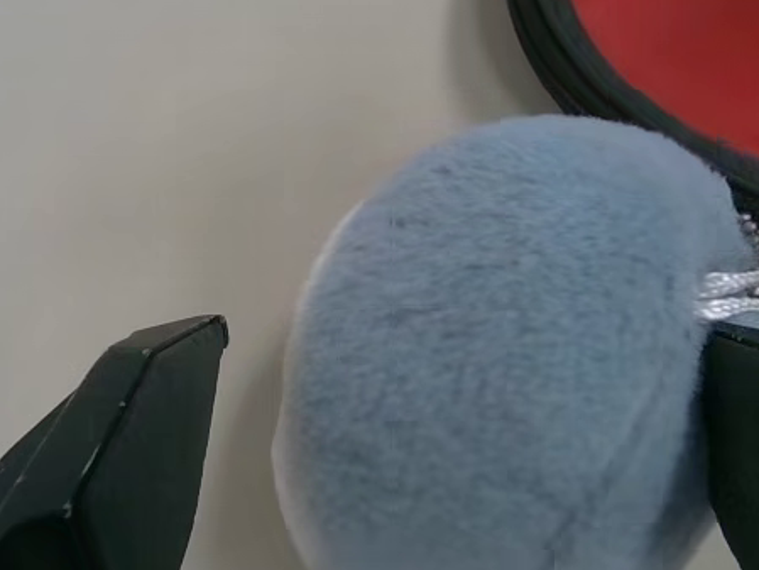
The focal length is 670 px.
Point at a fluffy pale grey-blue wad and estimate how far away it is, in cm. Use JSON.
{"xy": [502, 391], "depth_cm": 7.9}
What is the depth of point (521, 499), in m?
0.078
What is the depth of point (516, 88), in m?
0.152
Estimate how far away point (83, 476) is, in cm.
6.1
